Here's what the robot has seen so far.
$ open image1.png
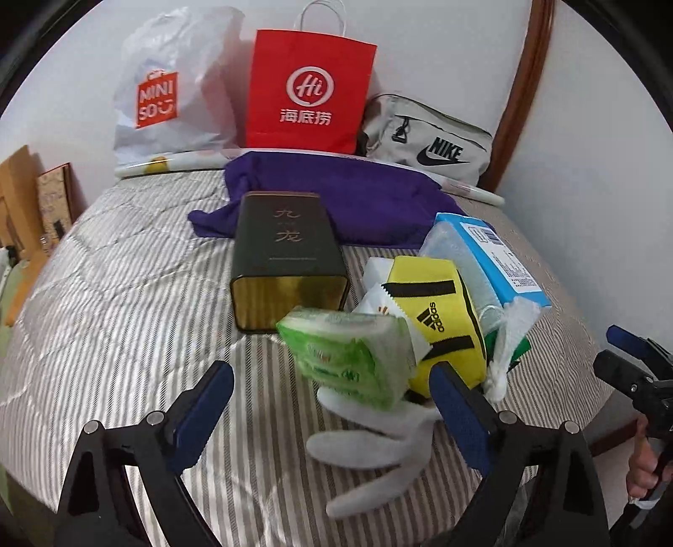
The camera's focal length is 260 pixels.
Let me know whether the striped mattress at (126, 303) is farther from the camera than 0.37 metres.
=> no
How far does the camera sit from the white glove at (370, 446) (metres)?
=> 0.134
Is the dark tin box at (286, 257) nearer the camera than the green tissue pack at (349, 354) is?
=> no
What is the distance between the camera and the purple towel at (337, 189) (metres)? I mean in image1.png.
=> 0.383
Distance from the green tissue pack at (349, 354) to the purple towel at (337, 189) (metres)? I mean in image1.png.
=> 0.318
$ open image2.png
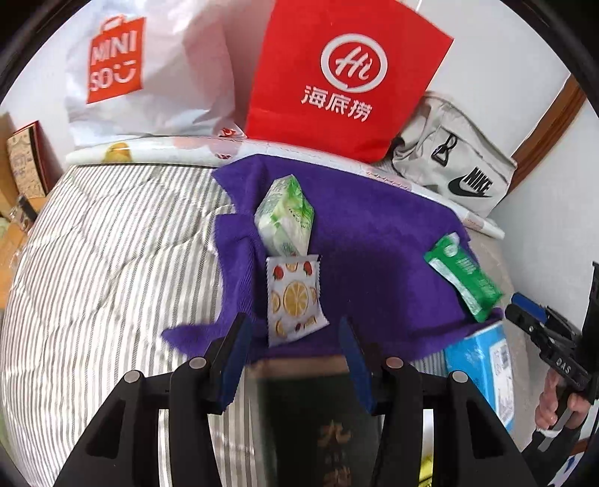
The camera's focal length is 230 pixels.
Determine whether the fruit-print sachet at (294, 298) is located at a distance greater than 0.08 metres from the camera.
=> yes
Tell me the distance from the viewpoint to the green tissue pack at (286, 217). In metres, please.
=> 0.178
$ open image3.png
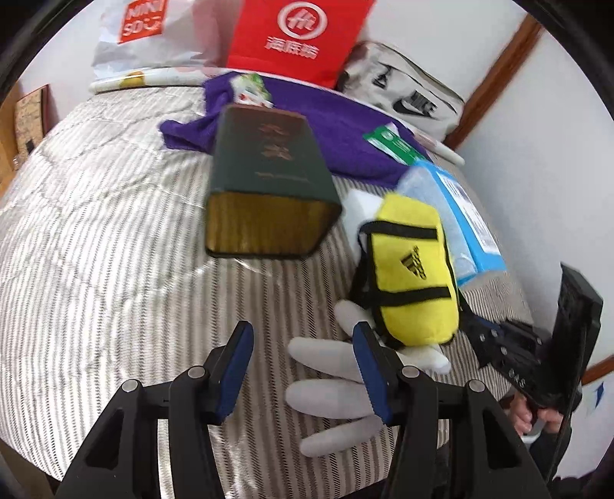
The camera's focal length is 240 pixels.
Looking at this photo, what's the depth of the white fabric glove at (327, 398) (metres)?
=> 0.121
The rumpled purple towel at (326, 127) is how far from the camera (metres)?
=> 0.308
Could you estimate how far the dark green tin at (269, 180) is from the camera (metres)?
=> 0.120
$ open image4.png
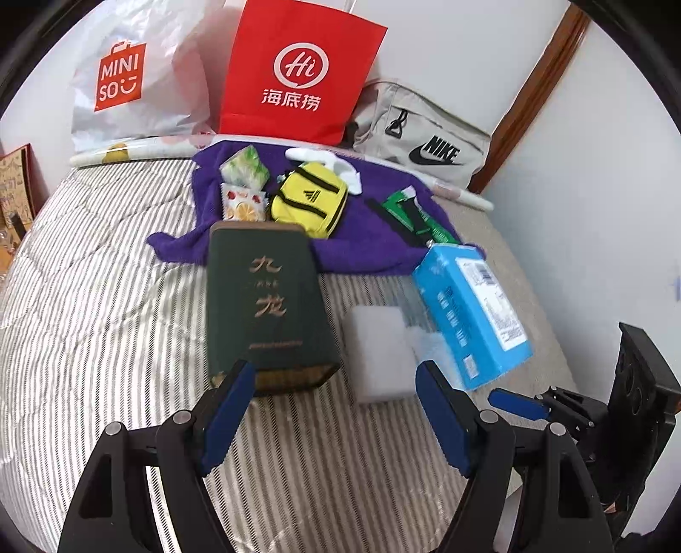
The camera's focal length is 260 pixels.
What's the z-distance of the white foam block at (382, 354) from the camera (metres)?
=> 0.201
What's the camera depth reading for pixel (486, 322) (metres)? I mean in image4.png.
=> 0.225
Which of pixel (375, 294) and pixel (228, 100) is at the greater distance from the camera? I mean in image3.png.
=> pixel (228, 100)
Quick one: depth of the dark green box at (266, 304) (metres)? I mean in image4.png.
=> 0.153
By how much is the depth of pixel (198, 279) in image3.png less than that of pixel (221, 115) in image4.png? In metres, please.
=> 0.187
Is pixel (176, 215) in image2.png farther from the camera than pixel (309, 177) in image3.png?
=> yes
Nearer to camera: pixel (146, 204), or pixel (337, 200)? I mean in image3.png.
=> pixel (337, 200)
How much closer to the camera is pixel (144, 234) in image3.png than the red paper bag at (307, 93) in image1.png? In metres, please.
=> 0.233
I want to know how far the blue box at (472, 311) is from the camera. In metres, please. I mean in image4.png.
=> 0.229
